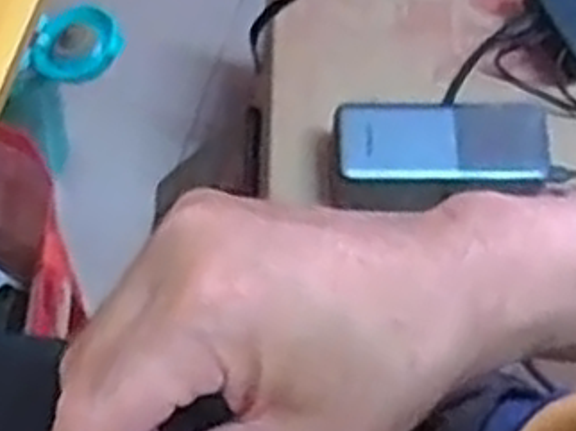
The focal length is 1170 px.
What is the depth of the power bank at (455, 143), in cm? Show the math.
Edge pixels: (335, 143), (548, 143)
Physical size ~ 13.1 cm
Size in pixels = 548 - 335 = 213 px
Distance from the camera = focal length * physical size / size in pixels = 1170 * 13.1 / 213 = 72.0 cm
